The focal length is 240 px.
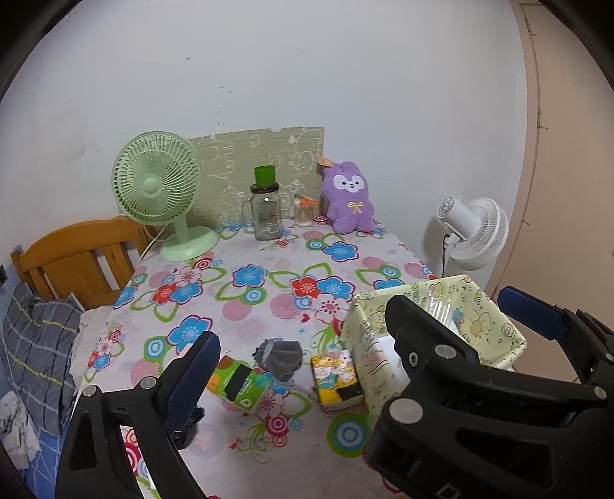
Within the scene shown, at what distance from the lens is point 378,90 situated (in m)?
0.556

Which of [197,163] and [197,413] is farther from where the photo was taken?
[197,163]

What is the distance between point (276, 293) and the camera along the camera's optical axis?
430 millimetres

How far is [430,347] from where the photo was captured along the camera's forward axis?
6.5 cm

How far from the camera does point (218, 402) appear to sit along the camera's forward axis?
0.820 ft

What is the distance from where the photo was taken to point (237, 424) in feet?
0.743

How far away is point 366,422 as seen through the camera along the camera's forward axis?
0.755ft

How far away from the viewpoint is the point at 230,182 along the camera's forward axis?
0.635m

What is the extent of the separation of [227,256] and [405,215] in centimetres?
64.5

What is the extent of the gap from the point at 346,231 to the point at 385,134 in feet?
1.175

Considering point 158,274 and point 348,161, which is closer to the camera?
point 158,274

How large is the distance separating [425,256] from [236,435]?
979 millimetres

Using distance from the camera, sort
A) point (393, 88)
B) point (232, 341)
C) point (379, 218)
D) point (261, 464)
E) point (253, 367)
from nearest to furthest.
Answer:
point (261, 464) < point (253, 367) < point (232, 341) < point (393, 88) < point (379, 218)

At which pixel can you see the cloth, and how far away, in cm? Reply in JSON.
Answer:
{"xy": [268, 268], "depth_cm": 49.7}

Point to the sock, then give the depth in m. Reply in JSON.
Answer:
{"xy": [282, 355], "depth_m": 0.279}

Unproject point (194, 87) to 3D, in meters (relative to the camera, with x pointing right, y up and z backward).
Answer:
(-0.317, 0.497, -0.449)

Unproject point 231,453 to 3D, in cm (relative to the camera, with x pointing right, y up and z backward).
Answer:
(-8.8, -20.8, -19.4)

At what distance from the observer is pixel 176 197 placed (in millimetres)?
423

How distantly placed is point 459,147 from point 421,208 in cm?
31.3
